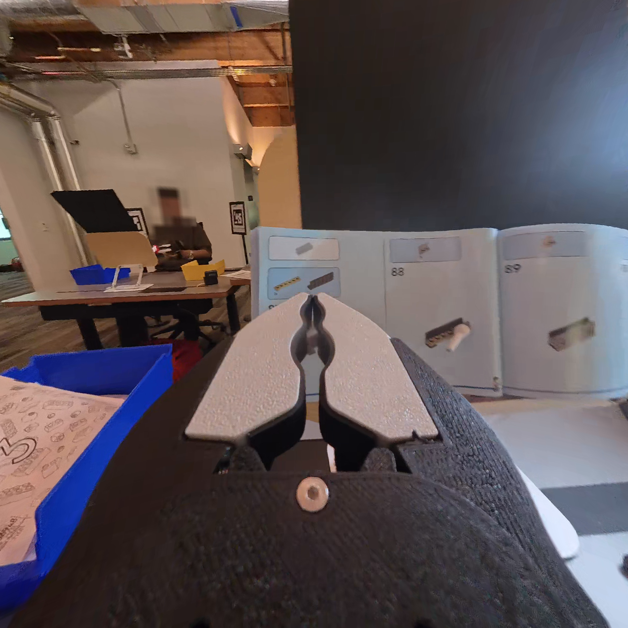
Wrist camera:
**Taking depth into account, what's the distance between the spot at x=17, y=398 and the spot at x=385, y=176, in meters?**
roughly 0.498 meters

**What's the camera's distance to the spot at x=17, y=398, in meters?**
Around 0.334 meters.

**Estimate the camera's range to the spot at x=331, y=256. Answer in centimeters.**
Its depth is about 19.4 centimeters.

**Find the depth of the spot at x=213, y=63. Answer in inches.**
140.4 inches or so.

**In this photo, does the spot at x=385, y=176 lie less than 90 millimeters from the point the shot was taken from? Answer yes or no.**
no

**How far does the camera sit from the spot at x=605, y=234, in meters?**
Looks like 0.193 meters.

